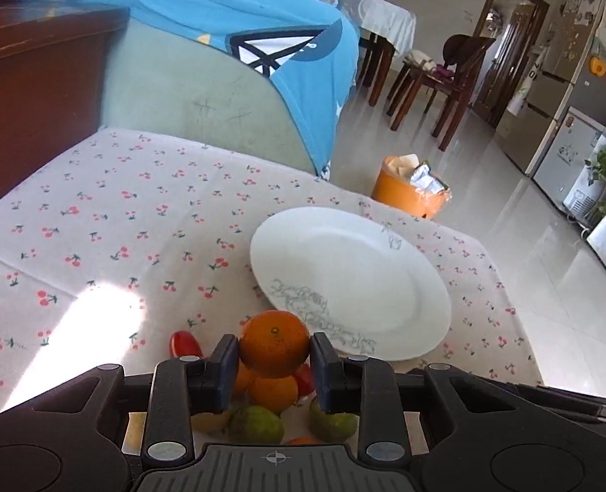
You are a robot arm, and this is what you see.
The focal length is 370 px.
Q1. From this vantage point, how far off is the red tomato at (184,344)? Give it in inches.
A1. 9.1

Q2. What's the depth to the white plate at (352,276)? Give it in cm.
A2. 36.5

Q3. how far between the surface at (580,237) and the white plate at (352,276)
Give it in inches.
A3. 100.7

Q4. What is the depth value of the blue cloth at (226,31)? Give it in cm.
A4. 38.9

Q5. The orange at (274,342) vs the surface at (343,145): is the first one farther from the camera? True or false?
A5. false

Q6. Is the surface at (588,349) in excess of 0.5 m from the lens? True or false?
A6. true

